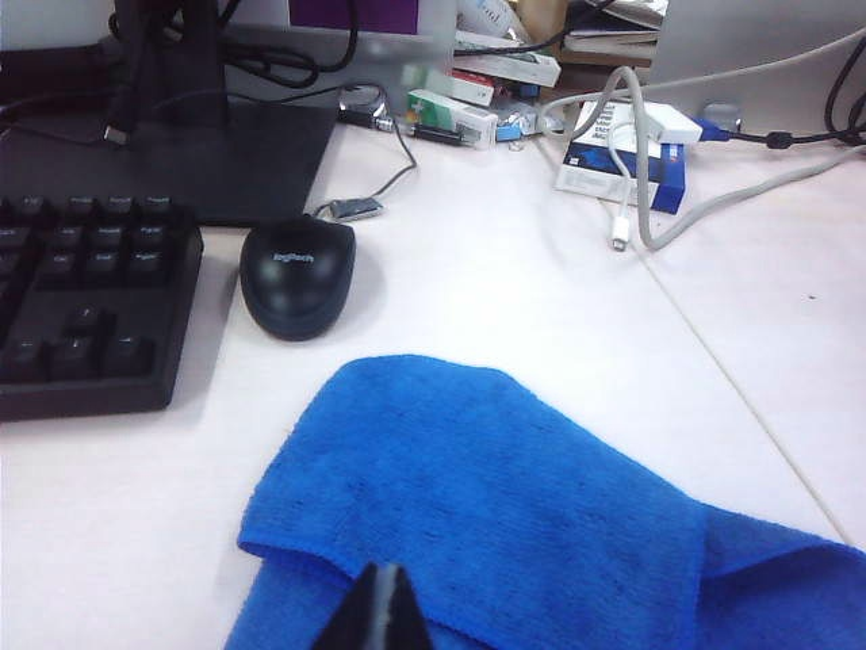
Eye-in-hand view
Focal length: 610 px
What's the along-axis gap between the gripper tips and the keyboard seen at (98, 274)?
approximately 8.1 inches
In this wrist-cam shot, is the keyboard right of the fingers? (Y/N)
N
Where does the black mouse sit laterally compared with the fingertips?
2.8 inches left
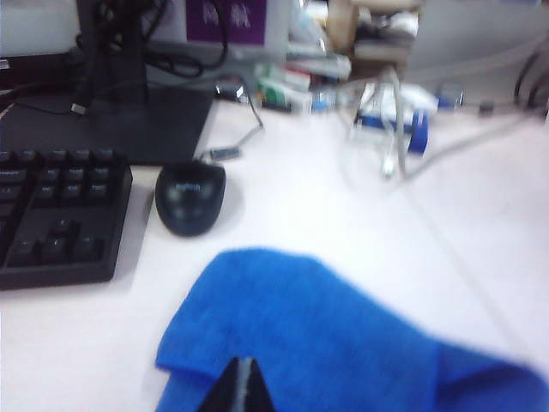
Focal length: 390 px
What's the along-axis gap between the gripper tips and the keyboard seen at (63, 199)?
approximately 8.1 inches
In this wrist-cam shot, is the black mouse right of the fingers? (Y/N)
N
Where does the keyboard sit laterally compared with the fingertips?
6.5 inches left
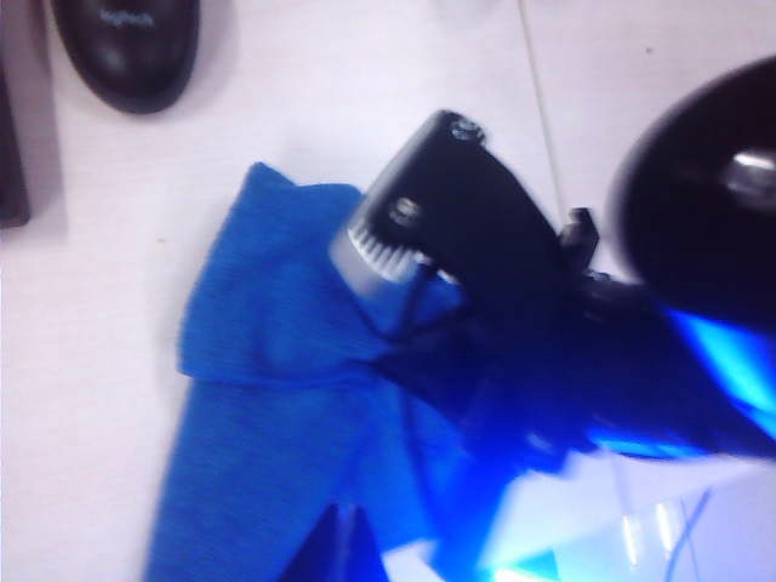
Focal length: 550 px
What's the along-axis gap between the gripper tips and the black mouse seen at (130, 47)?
approximately 7.8 inches
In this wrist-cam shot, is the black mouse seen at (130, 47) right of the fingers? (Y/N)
N
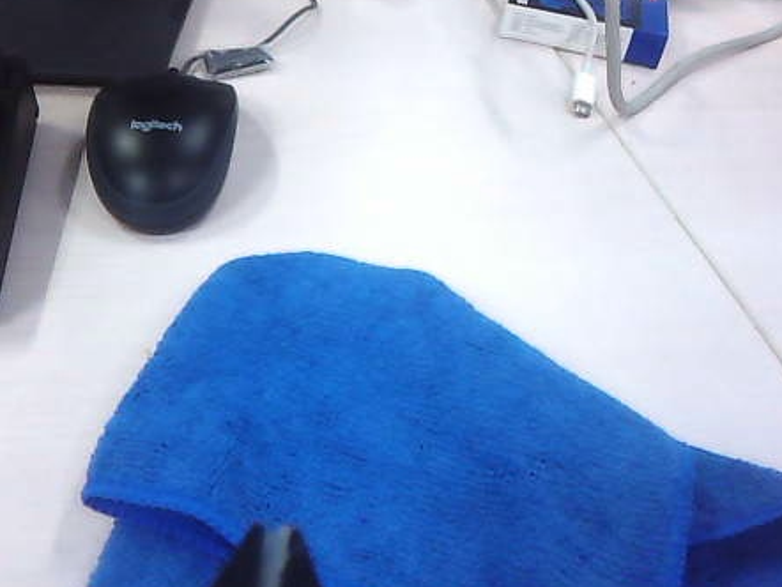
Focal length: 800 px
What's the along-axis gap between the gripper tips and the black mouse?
approximately 9.2 inches
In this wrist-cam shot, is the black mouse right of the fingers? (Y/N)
N
